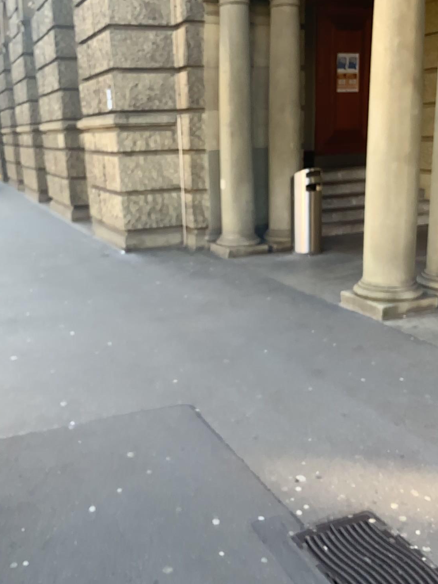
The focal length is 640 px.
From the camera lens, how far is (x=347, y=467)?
3106 millimetres

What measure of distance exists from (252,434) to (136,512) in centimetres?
89

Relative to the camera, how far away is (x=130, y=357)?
14.9 ft

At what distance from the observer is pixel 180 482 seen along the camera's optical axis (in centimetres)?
298

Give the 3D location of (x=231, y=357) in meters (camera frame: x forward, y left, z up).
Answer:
(4.53, -0.09, -0.47)

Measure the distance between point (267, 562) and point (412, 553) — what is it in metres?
0.57

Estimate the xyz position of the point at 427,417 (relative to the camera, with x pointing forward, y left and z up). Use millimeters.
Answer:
(3534, -1140, -687)

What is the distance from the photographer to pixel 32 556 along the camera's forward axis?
245cm

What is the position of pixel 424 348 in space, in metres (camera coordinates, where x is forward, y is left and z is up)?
(4.52, -1.44, -0.40)

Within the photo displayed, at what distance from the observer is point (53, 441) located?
335cm

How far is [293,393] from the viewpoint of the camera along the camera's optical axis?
3927 millimetres

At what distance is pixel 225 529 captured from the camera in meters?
2.64

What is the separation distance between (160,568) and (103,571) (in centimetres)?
21

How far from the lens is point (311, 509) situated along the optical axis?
281 centimetres

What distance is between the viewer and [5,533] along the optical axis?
2585 millimetres
